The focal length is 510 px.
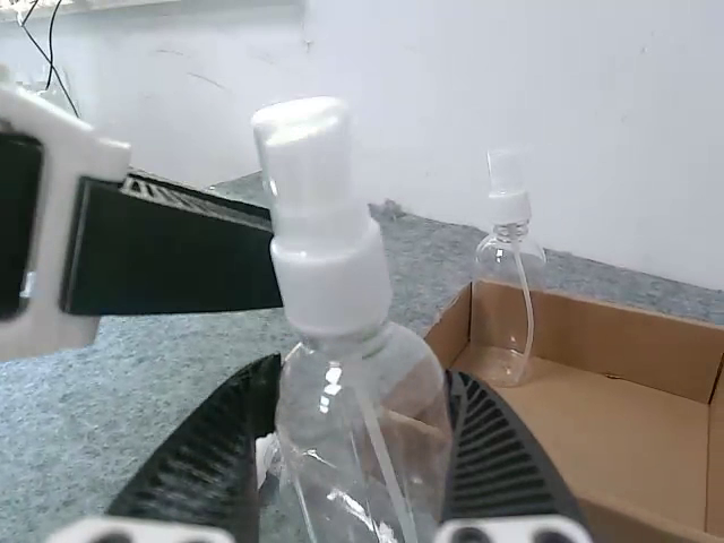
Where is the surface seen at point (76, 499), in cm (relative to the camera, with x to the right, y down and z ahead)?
(-15.2, 11.6, 26.1)

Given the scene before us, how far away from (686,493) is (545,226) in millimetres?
279

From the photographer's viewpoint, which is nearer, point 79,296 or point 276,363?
point 79,296

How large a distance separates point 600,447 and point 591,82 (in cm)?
28.3

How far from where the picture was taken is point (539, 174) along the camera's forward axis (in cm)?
46.5

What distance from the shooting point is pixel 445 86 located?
1.625 ft

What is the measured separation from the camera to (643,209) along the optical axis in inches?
16.41

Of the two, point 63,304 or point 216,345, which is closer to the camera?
point 63,304

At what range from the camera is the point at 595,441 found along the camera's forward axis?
0.907 ft

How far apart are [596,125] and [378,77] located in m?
0.24

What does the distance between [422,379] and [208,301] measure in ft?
0.17

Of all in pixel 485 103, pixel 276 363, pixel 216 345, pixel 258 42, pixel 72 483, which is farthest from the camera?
pixel 258 42

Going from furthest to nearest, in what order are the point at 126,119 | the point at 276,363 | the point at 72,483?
the point at 126,119 > the point at 72,483 > the point at 276,363

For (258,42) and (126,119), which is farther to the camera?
(126,119)

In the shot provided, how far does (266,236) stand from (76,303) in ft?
0.13

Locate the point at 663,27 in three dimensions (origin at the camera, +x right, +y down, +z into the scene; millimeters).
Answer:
(205, -173, 360)

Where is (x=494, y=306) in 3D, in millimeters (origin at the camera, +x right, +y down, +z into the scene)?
(78, 21, 325)

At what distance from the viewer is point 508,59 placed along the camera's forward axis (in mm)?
445

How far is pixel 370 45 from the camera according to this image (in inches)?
21.18

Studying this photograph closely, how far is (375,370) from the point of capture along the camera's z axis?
11.2 centimetres

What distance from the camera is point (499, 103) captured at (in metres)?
0.46

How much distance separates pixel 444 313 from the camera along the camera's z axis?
309 mm
